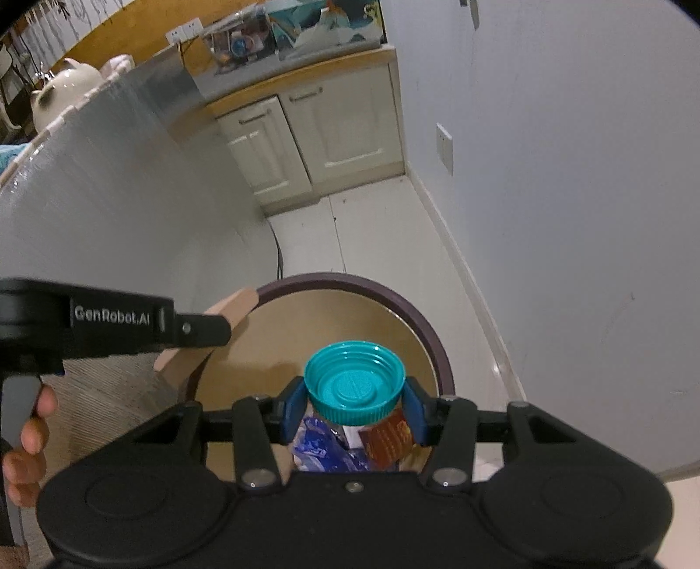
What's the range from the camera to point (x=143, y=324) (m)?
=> Approximately 0.106 metres.
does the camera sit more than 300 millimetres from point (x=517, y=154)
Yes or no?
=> yes
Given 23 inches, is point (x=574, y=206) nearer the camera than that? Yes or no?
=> yes
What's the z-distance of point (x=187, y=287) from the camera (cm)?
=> About 50.5 centimetres.
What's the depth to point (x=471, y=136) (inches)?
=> Somewhere near 21.0 inches.
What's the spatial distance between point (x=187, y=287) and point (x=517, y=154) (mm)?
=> Close to 571 millimetres.
